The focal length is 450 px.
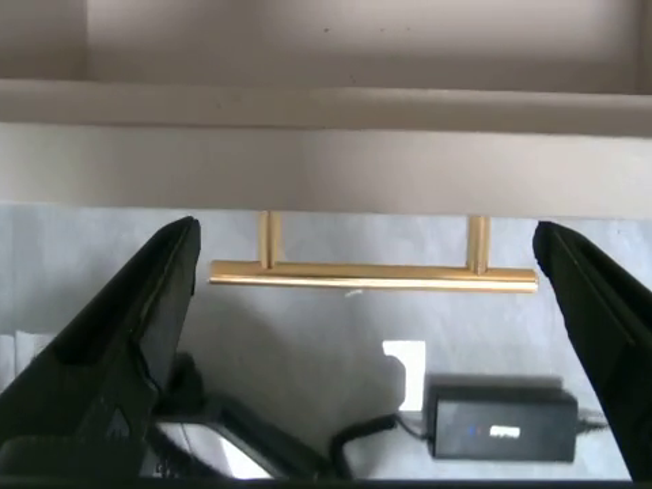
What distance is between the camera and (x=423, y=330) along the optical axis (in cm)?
66.5

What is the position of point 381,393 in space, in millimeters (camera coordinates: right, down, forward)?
(84, 228, 677)

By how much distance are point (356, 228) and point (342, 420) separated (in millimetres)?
310

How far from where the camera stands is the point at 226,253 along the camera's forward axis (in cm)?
59.6

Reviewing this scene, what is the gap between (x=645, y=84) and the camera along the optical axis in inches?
8.99

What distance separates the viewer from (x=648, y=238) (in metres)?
0.596

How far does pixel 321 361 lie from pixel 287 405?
88mm

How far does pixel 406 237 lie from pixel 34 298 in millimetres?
519

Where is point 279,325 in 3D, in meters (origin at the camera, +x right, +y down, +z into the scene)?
(-0.069, 0.120, 0.663)

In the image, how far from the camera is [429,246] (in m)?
0.583

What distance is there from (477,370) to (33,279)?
653 mm

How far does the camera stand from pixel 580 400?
67.4 cm

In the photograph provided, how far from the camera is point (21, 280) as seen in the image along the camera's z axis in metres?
0.617

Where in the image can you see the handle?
(372, 276)

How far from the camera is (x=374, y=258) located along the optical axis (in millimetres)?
587
